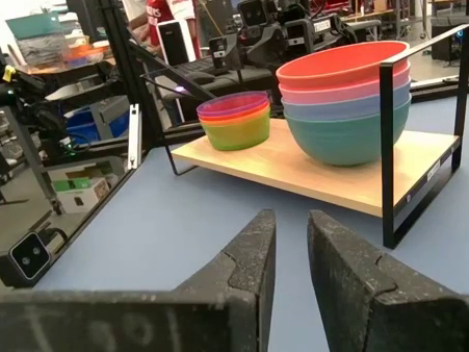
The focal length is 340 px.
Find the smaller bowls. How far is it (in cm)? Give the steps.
Pixel: (234, 120)
Edge pixels: (203, 128), (269, 115)
Apparent size = √((269 - 203)² + (128 - 115)²) = 67 px
Physical size ≈ 10.7 cm
Depth = focal length × physical size / apparent size = 340 × 10.7 / 67 = 54.3 cm
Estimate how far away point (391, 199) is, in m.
0.299
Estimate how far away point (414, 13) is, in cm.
417.2
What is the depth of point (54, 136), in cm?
79.1
